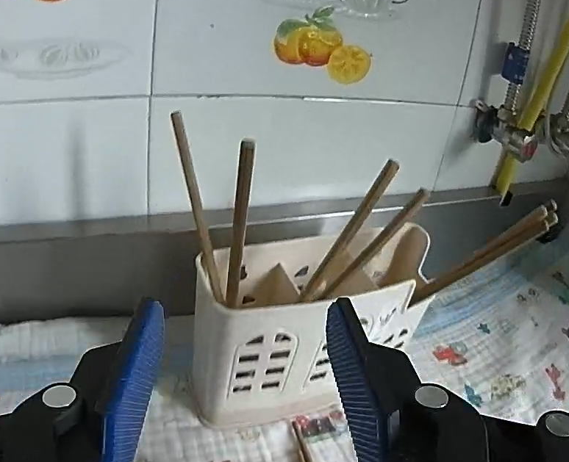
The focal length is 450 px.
Question: Which is closer to the camera if you compare the white plastic utensil holder located at (284, 344) and the surface at (484, 242)?
Answer: the white plastic utensil holder located at (284, 344)

Question: The surface at (459, 180) and the surface at (457, 418): which one is nearer to the camera?
Answer: the surface at (457, 418)

Question: I need to know if the surface at (42, 248) is closer than 140 mm to the camera. Reply YES or NO.
Answer: NO

Question: what depth is the surface at (278, 318) at
Answer: about 281 mm

Question: What distance is the surface at (517, 307) from the camera at?
Answer: about 530 mm

Question: Say the depth of the surface at (304, 388).
Answer: about 347 mm

